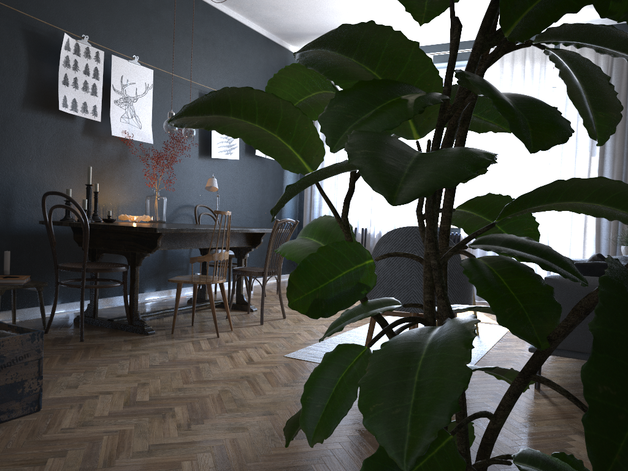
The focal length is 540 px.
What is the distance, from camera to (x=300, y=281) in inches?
29.3

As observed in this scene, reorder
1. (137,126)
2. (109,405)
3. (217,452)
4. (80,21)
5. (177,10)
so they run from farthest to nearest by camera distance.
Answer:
(177,10) > (137,126) > (80,21) > (109,405) > (217,452)

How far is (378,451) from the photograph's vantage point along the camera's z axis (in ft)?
1.98

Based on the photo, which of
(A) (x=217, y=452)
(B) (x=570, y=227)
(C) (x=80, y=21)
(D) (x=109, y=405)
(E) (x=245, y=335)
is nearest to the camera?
(A) (x=217, y=452)

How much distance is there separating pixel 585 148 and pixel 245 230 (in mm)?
3664

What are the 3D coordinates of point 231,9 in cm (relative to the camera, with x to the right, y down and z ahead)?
(-87, -249, 576)

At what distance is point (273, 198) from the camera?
6.79 meters

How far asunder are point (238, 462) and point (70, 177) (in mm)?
3161

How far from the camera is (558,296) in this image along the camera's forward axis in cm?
267

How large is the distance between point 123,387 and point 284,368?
0.85 meters

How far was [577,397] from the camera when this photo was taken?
8.87 ft

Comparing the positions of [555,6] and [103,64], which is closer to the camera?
[555,6]

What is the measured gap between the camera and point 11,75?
3.75m

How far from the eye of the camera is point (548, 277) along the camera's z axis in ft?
8.92

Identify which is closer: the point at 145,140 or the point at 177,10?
the point at 145,140

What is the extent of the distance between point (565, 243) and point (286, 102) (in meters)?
5.58

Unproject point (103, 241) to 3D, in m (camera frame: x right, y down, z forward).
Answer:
(-1.47, -0.02, 3.81)

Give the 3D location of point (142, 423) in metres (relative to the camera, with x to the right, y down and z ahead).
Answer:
(-0.66, 0.70, 2.11)

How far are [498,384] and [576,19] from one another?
445cm

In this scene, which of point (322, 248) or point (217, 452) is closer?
point (322, 248)

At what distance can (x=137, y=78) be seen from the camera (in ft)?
15.1

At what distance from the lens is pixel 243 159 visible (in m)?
6.17

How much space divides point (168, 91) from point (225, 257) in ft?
7.11
